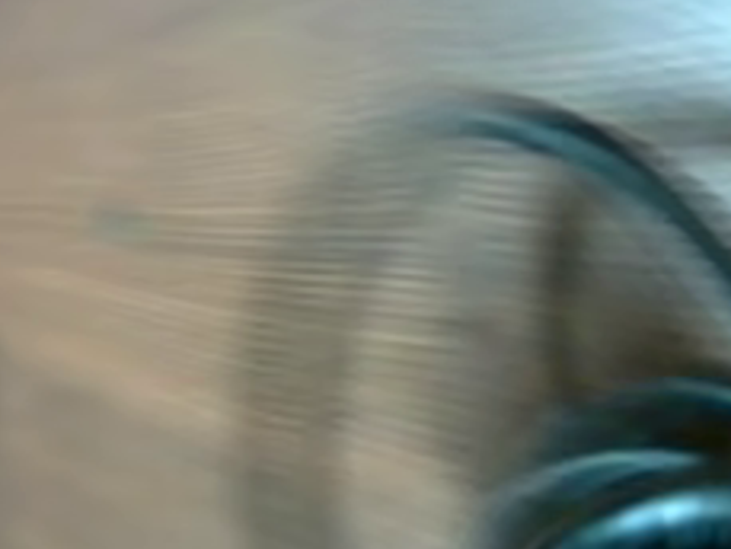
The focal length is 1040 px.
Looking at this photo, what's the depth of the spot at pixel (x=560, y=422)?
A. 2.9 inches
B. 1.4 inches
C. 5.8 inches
C. 5.8 inches
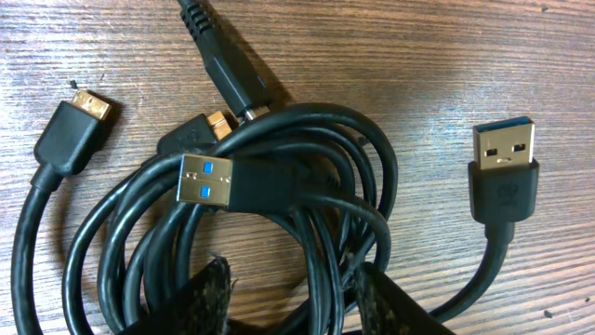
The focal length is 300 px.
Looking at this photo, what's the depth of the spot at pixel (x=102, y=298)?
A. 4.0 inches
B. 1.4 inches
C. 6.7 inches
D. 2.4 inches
A. 4.0 inches
